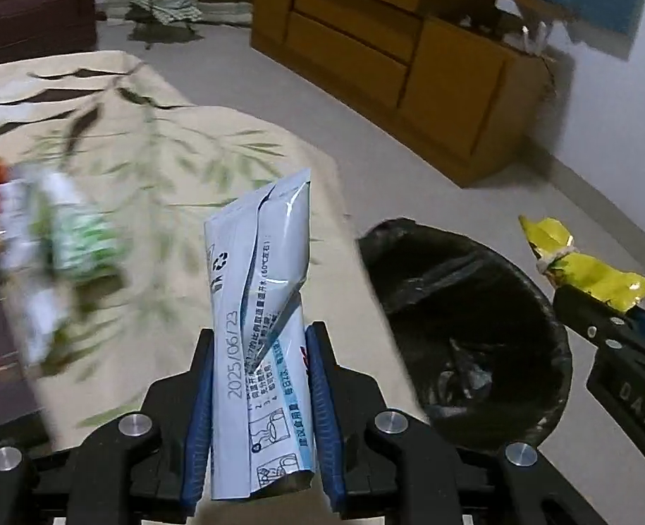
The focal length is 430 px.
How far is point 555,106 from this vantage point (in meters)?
1.52

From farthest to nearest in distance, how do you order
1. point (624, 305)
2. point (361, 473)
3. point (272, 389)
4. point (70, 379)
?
point (624, 305) > point (70, 379) > point (272, 389) > point (361, 473)

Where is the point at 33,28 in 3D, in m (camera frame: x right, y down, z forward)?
(-1.225, -1.014, 1.362)

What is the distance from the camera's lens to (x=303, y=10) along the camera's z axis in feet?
5.37

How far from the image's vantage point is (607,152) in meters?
1.43

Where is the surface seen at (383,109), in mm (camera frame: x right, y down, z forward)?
(243, -570, 1560)

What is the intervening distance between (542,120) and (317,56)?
3.281ft

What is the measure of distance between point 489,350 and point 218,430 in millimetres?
397

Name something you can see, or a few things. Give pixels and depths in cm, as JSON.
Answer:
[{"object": "white sachet", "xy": [263, 269], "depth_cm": 12.0}]

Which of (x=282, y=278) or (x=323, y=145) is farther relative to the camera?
(x=323, y=145)

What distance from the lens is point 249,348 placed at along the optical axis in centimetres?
10.7

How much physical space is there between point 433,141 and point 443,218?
0.32 metres

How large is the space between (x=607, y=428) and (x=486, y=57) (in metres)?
1.08

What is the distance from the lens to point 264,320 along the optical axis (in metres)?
0.11

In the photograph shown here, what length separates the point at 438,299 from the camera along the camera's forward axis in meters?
0.45

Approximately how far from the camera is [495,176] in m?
1.56

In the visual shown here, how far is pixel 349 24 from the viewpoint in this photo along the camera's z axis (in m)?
1.49

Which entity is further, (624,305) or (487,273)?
(487,273)
